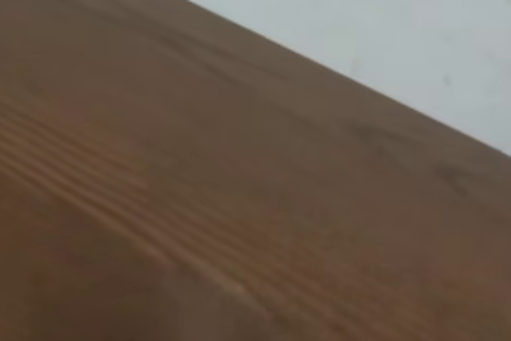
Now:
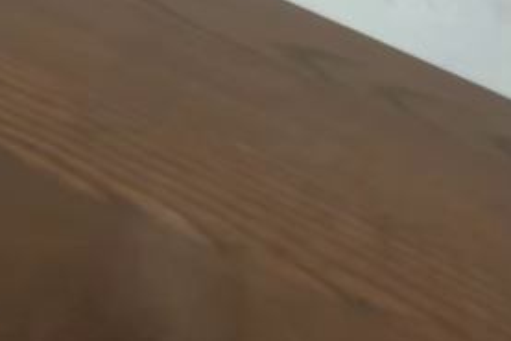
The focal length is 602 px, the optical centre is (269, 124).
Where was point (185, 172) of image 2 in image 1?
[247, 243]
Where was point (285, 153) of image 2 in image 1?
[343, 230]
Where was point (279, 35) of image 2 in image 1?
[340, 112]
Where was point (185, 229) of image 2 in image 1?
[245, 300]
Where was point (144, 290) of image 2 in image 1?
out of view
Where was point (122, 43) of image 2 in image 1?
[192, 114]
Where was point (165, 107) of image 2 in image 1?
[230, 178]
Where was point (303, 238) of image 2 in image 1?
[359, 317]
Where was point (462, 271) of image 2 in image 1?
out of view
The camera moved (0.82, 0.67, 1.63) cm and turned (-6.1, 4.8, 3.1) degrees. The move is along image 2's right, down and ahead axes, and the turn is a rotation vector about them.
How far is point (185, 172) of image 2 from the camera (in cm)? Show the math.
Same point in image 1: (247, 243)
Lens distortion: small
With the camera's turn undone = (247, 243) rotated by (6.1, -4.8, -3.1) degrees = (202, 180)
Shift in x = 202 - 185 = 17 px
Pixels from centre = 202 - 269 = -67 px
Depth = (focal length · move right - pixels from centre · move ahead) / shift = (602 · 0.82 - (-67) · 1.63) / 17 = (493.64 - (-109.21)) / 17 = 602.85 / 17 = 35.5 cm
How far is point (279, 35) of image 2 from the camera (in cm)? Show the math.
Same point in image 1: (340, 112)
Lens distortion: small
With the camera's turn undone = (340, 112) rotated by (6.1, -4.8, -3.1) degrees = (287, 45)
Shift in y = 45 - 35 = 10 px
Pixels from centre = 45 - 124 = -79 px
Depth = (focal length · move down - pixels from centre · move ahead) / shift = (602 · 0.67 - (-79) · 1.63) / 10 = (403.34 - (-128.77)) / 10 = 532.11 / 10 = 53.2 cm
